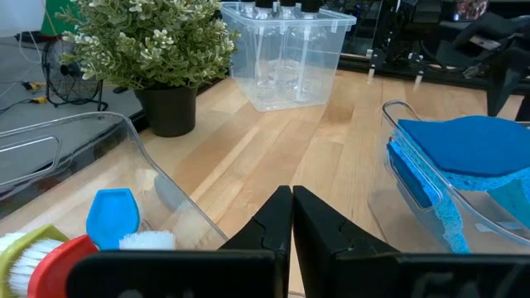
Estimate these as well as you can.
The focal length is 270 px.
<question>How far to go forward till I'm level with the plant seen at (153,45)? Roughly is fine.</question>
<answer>~20 cm.</answer>
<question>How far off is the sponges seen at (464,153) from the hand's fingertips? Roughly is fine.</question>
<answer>~15 cm.</answer>
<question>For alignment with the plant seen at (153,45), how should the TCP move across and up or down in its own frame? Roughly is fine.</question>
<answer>Left: 13 cm, up: 7 cm.</answer>
